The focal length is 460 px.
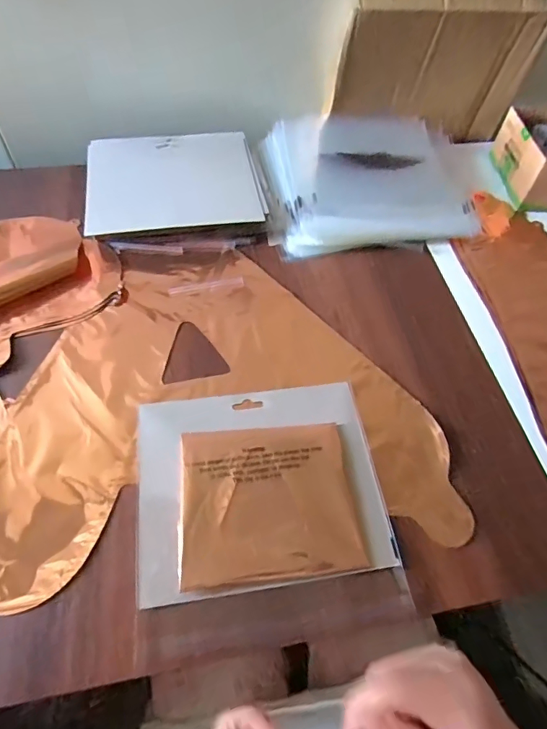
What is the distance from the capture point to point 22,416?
40.0 centimetres

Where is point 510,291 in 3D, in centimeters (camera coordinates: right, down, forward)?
(27.2, -8.4, 52.7)

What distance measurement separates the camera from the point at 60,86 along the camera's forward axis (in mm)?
584

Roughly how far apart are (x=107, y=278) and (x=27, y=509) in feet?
0.807

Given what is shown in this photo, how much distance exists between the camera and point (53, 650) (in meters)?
0.309

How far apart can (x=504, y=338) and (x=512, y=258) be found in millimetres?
136

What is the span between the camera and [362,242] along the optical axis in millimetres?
534

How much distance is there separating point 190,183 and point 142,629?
52.3cm

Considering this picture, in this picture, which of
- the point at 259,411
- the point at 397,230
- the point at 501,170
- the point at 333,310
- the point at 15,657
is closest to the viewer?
the point at 15,657

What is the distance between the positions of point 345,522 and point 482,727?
0.159 m

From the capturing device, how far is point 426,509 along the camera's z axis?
37.2cm

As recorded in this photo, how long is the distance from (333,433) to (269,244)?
24.9 cm

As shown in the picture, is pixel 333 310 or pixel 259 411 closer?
pixel 259 411

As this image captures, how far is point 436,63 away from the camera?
1.867 feet

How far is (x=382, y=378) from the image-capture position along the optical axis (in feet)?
1.442

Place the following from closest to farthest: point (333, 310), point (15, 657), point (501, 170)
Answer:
point (15, 657)
point (333, 310)
point (501, 170)

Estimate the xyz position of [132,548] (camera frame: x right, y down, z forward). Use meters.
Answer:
(-0.106, 0.139, 0.347)

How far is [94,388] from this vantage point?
1.371ft

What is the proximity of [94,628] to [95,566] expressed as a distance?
1.60 inches

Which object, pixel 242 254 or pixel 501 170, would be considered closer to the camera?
pixel 242 254

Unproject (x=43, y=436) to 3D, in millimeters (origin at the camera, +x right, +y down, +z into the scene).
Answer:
(-195, 61, 390)

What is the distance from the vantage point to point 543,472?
15.85 inches

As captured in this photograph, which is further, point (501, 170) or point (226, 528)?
point (501, 170)
